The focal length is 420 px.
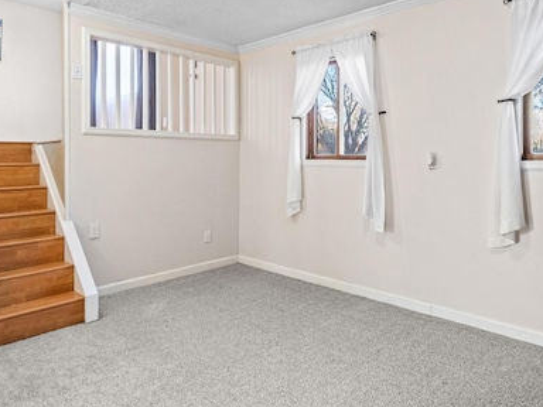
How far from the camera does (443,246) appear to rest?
9.89 feet

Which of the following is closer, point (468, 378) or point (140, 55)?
point (468, 378)

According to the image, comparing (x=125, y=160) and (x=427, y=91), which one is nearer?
(x=427, y=91)

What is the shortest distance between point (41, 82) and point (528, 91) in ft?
13.9

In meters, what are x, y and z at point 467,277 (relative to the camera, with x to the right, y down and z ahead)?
(1.39, 0.53, 2.89)

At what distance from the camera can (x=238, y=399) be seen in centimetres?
225

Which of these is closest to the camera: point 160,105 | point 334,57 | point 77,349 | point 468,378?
point 468,378

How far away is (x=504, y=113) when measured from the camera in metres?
2.47

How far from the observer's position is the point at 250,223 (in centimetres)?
478

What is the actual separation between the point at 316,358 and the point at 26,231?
2.51 m

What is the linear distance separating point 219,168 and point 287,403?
9.61ft

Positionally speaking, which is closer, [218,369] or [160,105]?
[218,369]

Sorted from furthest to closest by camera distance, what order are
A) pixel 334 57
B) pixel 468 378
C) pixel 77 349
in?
pixel 334 57 > pixel 77 349 > pixel 468 378

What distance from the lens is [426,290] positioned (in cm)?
317

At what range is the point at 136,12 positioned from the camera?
3.75 m

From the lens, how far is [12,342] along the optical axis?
10.3 ft

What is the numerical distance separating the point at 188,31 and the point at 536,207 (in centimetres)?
353

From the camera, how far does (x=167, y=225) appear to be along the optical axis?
4.40 meters

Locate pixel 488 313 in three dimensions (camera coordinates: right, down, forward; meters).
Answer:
(1.49, 0.75, 2.81)

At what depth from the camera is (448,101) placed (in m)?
2.85

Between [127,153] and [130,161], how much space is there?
0.27 ft

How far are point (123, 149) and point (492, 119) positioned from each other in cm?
316

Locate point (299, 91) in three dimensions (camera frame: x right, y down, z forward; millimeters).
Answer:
(269, -1077, 3957)
